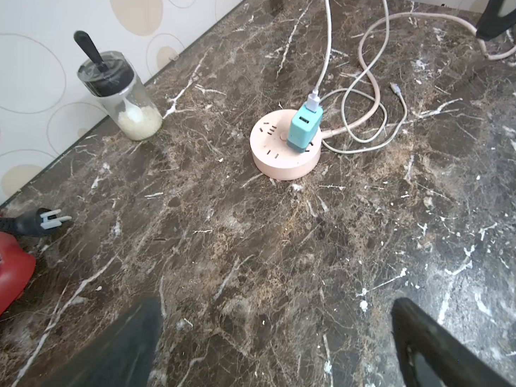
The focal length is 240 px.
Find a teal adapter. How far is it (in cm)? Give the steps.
Location: (306, 120)
Opposite edges: (290, 147), (318, 102)
Span in the image = √((318 − 290)² + (147 − 102)²) = 53 px
Actual span ≈ 6.2 cm
Depth = focal length × actual span / span in the image = 240 × 6.2 / 53 = 28.1 cm
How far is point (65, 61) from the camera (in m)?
0.390
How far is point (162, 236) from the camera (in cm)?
30.4
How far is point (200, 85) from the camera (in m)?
0.454
